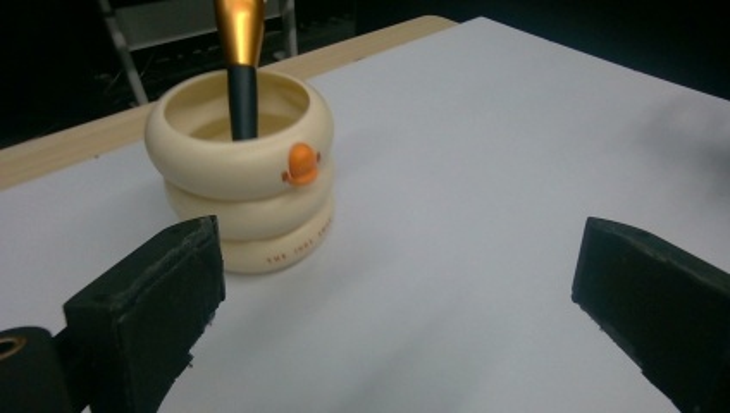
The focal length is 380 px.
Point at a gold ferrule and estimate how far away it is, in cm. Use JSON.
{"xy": [245, 35], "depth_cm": 21.7}
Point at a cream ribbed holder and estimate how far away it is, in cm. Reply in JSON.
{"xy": [257, 181], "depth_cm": 18.8}
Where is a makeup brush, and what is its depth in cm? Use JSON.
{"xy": [231, 18], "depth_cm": 21.5}
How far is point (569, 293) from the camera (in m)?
0.255
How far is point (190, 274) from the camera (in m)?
0.072
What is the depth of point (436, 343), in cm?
22.4
